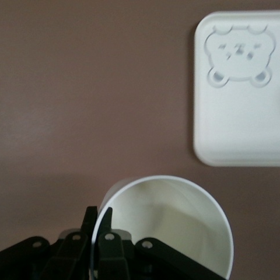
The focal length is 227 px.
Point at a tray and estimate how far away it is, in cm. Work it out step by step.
Pixel: (251, 128)
Endpoints: (245, 12), (245, 166)
Apparent size = 166 - 12 = 154 px
Physical size ≈ 22.5 cm
Depth = focal length × physical size / apparent size = 227 × 22.5 / 154 = 33.2 cm
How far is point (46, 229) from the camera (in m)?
0.352
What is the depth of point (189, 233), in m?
0.171
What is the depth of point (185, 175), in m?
0.343
